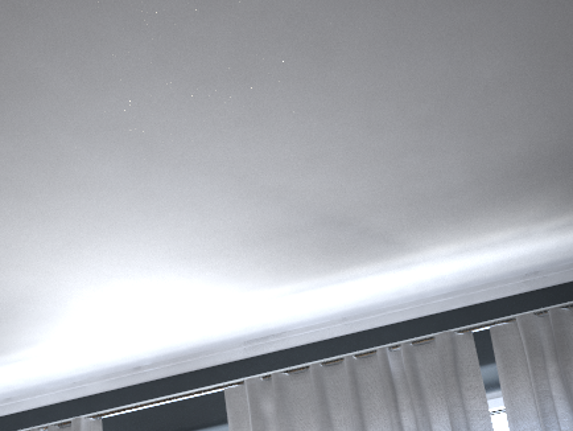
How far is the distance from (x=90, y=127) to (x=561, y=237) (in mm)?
1601

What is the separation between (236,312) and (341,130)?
3.37 ft

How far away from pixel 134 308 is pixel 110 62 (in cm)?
123

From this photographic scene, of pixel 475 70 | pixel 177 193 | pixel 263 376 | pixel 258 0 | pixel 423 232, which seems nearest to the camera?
pixel 258 0

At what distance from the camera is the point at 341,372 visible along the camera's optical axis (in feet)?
12.4

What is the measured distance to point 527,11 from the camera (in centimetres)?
278

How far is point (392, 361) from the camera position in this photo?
374 cm

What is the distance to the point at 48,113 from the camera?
113 inches

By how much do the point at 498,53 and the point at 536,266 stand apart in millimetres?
1174

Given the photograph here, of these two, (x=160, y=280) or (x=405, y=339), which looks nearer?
(x=160, y=280)

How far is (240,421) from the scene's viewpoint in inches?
149

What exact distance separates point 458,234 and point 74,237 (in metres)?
1.17

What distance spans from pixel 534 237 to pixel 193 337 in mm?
1202

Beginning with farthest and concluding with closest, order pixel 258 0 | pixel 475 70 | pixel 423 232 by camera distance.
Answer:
pixel 423 232 → pixel 475 70 → pixel 258 0

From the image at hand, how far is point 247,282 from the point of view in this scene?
3.73m

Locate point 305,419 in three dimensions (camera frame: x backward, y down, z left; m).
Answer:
(-3.73, 0.66, -0.06)

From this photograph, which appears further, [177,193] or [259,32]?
[177,193]

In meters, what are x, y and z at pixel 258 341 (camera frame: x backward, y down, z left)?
(-4.08, 0.44, 0.10)

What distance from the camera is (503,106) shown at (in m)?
3.09

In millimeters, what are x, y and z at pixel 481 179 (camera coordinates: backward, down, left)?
(-3381, -103, -559)

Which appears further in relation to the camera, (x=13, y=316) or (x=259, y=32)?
(x=13, y=316)

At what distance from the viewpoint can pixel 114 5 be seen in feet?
8.52

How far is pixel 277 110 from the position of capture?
117 inches
